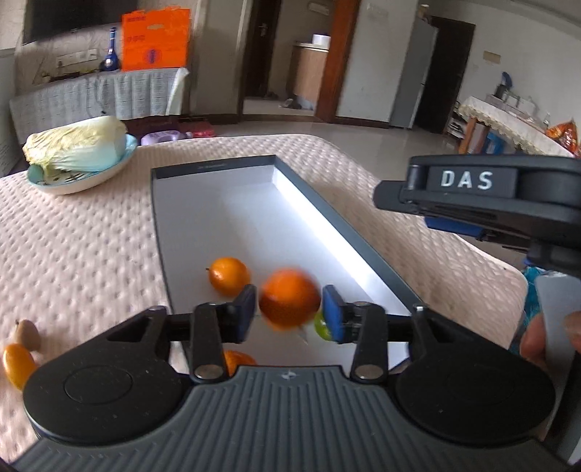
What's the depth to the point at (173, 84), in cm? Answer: The point at (173, 84) sits about 136.3 centimeters away.
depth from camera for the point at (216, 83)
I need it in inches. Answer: Somewhere near 72.7 inches.
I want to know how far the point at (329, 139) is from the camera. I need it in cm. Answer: I'd estimate 226.7 centimeters.
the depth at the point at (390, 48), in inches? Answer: Roughly 90.2 inches.
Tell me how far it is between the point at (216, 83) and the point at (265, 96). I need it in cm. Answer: It's about 150.8 centimeters.
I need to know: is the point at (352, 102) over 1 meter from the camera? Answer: yes
